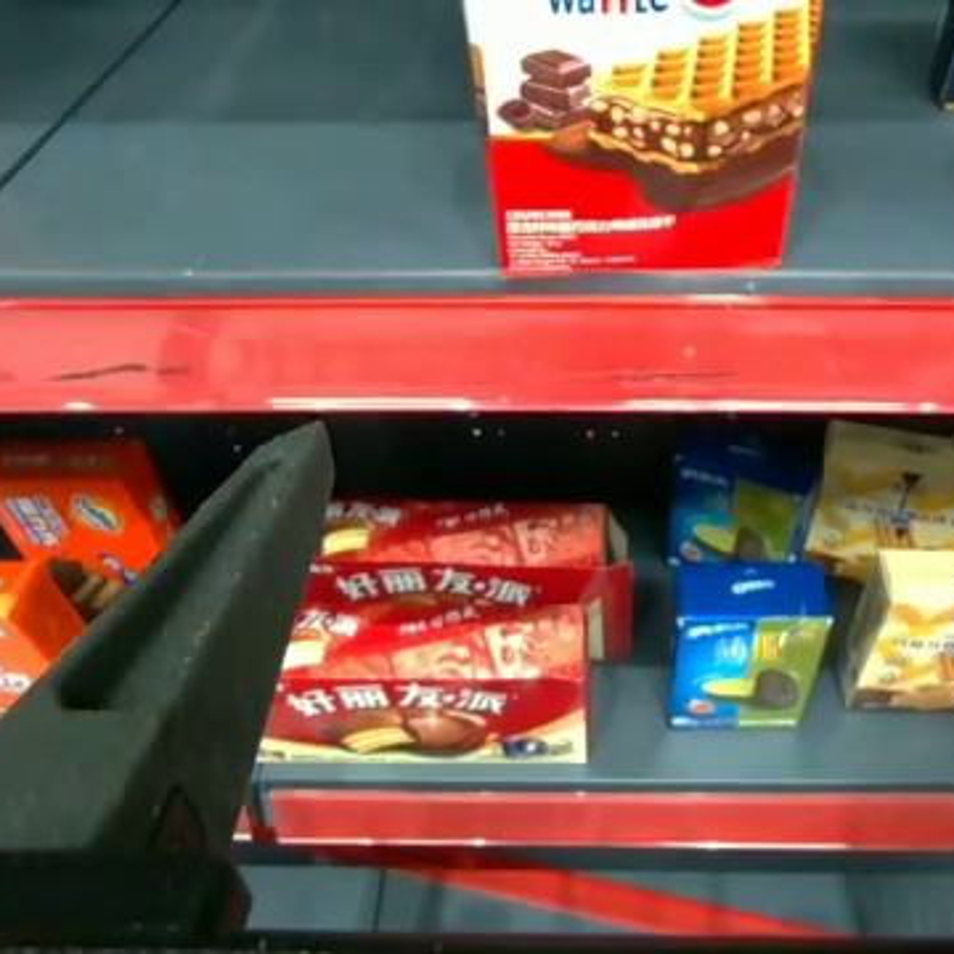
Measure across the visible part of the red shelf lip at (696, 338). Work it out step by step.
True span ~ 3.4 cm
Endpoints: (696, 411), (697, 299)
Span in the image = sqrt((697 - 696)**2 + (411 - 299)**2) = 112 px
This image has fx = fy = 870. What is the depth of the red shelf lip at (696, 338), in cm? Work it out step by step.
Distance from the camera = focal length * true span / span in the image = 870 * 3.4 / 112 = 26.4 cm
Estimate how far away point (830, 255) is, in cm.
27.0
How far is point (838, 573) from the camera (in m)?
0.615
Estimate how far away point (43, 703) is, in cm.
7.6
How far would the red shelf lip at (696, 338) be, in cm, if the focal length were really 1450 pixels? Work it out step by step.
Distance from the camera = focal length * true span / span in the image = 1450 * 3.4 / 112 = 44.0 cm
